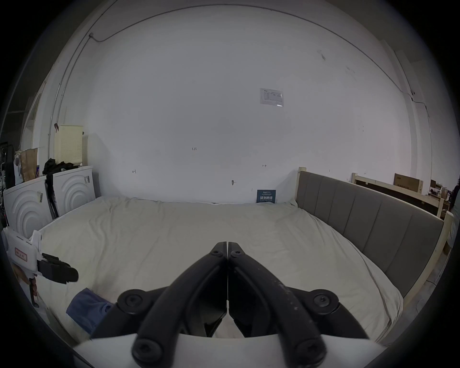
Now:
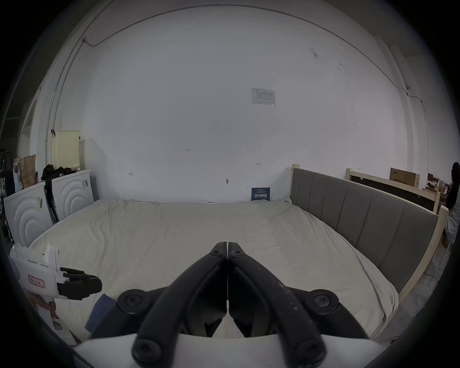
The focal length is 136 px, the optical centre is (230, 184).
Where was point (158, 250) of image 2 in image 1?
[160, 251]
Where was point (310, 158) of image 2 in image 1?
[316, 162]
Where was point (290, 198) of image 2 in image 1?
[296, 201]
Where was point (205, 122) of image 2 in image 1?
[211, 121]
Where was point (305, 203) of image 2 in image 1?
[311, 207]
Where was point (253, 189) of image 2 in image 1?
[258, 191]
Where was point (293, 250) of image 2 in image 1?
[301, 254]
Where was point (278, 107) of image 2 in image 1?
[286, 109]
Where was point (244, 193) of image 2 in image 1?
[250, 195]
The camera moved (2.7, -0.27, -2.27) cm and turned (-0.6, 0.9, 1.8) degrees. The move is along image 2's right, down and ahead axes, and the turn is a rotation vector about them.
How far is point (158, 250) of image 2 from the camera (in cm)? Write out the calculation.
In image 1: (160, 251)
Lens distortion: too large to triangulate
Depth ~ 51.0 cm
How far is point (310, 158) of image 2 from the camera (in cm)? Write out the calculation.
In image 1: (316, 162)
Lens distortion: too large to triangulate
Depth ~ 119.1 cm
